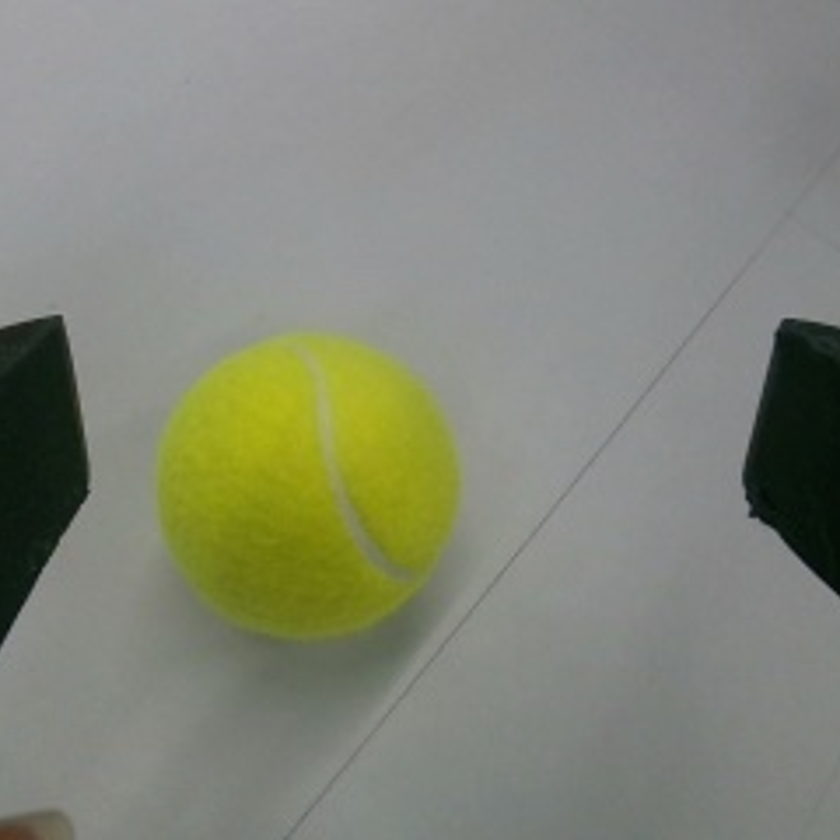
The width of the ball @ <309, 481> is 6.2 cm.
